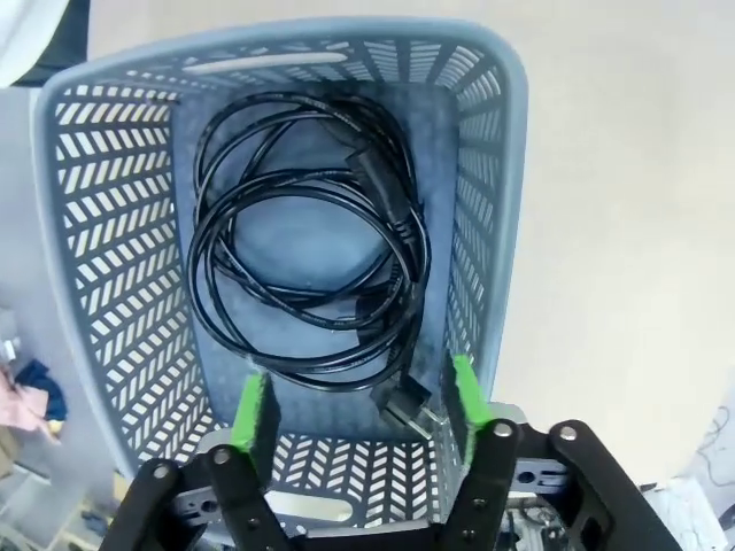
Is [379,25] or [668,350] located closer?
[379,25]

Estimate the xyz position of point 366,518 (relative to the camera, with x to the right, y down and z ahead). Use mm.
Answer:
(-2, 173, 272)

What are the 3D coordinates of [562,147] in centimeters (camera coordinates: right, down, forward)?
(12.8, -8.9, 24.6)

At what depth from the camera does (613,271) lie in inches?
10.72

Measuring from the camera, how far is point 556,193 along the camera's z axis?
0.847 feet

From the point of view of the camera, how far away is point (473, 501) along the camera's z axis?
0.259ft

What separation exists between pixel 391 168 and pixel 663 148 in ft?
0.65

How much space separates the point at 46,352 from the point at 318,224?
2078 millimetres

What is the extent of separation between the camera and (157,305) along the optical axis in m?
0.27

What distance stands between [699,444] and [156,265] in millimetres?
545

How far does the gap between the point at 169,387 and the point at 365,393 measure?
15.7 centimetres

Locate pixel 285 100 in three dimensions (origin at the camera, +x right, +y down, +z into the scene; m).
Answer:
(-0.051, -0.110, 0.234)

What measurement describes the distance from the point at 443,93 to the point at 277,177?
118 millimetres

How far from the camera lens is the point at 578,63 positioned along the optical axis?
0.732 feet

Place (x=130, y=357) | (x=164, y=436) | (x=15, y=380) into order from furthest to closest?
(x=15, y=380), (x=164, y=436), (x=130, y=357)

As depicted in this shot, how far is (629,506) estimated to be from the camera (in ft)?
0.23

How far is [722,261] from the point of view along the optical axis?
255 mm

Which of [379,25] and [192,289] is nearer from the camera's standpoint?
[379,25]

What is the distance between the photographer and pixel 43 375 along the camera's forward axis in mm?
1636

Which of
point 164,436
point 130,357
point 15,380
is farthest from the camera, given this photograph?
point 15,380

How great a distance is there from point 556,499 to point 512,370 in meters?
0.23

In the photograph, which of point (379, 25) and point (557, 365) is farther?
point (557, 365)

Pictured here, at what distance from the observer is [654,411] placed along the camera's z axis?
313mm
